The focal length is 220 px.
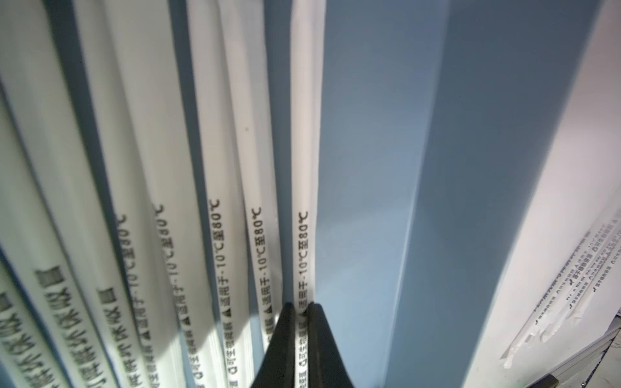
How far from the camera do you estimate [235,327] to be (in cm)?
8.7

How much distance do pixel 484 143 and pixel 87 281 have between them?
0.144 m

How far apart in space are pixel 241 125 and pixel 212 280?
57 millimetres

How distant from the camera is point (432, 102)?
3.73 inches

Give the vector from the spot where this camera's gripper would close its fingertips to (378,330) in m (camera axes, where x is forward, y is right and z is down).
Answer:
(0.045, 0.046, 0.033)

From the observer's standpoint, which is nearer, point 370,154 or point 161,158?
point 161,158

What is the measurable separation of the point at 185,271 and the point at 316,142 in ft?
0.200

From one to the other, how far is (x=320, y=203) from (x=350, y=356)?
0.106 metres

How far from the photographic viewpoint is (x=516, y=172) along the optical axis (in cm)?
7.8

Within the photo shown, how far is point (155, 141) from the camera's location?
0.199ft

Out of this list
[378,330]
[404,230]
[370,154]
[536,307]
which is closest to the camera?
[370,154]

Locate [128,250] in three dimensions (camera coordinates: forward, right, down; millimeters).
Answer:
(66, -55, 17)

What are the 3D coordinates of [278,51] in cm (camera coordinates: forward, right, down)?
(6.7, -0.9, -4.0)

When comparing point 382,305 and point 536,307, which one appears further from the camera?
point 536,307

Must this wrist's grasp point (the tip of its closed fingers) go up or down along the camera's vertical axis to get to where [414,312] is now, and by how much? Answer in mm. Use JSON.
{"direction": "down", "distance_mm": 18}

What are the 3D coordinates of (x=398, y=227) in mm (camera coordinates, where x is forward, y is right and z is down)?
(115, 48, 18)

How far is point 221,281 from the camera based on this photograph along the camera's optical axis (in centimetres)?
7.9

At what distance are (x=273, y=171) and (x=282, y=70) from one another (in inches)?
1.20

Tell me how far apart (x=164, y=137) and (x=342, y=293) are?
0.105 metres

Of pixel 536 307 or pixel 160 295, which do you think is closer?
pixel 160 295

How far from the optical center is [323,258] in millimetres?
105

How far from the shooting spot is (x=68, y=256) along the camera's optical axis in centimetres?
6.5

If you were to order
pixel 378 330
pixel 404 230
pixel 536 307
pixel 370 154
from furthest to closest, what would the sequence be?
pixel 536 307, pixel 378 330, pixel 404 230, pixel 370 154

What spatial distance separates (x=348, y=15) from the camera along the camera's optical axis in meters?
0.073

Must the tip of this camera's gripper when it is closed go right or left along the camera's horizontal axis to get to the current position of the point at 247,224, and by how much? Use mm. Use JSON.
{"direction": "left", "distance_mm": 21}

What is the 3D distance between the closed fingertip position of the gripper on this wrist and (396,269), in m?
0.061

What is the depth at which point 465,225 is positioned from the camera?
96mm
